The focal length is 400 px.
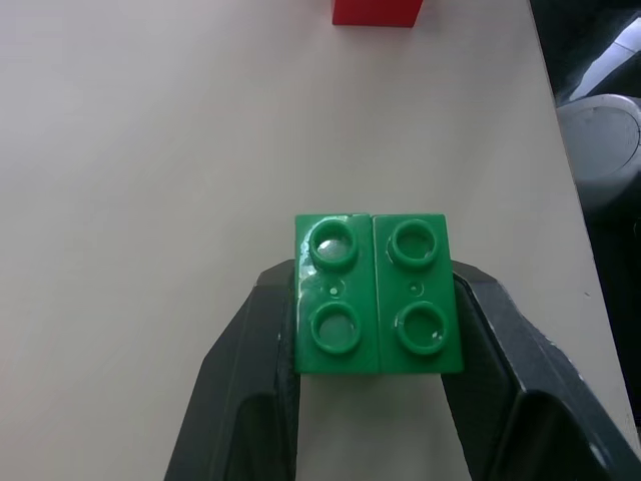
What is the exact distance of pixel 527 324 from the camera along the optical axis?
0.226 feet

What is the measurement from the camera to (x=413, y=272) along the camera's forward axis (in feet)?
0.26

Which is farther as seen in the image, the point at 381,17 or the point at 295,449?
the point at 381,17

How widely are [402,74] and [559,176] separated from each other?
64 mm

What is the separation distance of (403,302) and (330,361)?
0.72 inches

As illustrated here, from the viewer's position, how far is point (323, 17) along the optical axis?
0.15 m

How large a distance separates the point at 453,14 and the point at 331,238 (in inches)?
4.74

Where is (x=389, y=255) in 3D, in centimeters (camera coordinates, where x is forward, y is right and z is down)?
(8.2, 1.4, 0.3)

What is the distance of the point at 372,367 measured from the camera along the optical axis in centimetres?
7.4

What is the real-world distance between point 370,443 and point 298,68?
121 mm

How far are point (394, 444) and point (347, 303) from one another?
0.03 m

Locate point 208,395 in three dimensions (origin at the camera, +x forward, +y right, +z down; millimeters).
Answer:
(62, -18, 24)

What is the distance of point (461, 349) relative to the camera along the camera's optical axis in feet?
0.25

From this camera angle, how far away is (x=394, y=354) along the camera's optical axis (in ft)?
0.24

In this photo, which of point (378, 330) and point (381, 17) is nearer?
point (378, 330)

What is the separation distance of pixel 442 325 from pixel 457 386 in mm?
17

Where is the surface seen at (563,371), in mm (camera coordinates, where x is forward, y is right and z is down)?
(62, 38, 20)

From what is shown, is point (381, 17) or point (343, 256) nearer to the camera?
point (343, 256)

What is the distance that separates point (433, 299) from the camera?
7.8 centimetres

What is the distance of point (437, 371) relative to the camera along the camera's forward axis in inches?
2.91

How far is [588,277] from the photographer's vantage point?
0.12m
